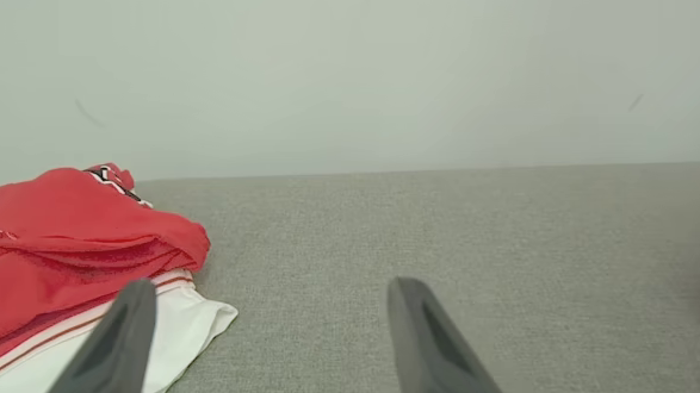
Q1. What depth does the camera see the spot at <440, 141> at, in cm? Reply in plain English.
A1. From the lens, the spot at <440, 141> is about 64.8 centimeters away.

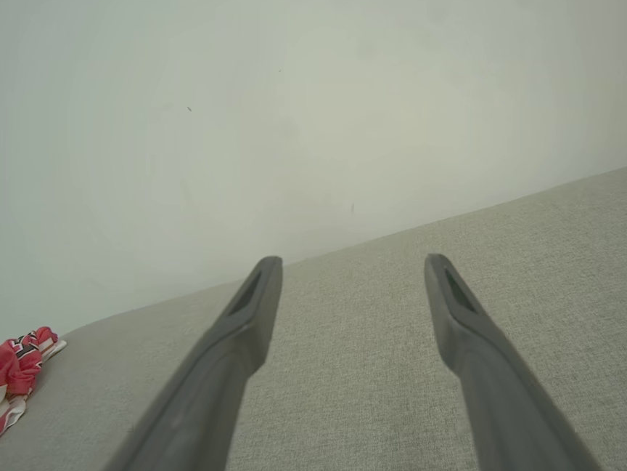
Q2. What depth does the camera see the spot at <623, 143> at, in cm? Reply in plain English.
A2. From the lens, the spot at <623, 143> is about 47.0 centimeters away.

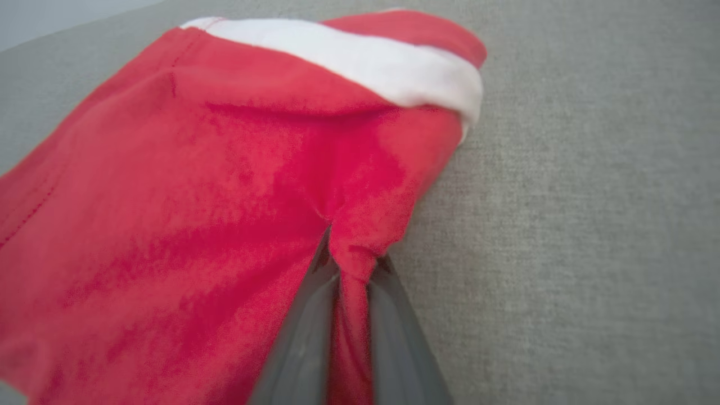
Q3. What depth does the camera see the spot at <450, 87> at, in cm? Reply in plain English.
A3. From the lens, the spot at <450, 87> is about 8.4 centimeters away.

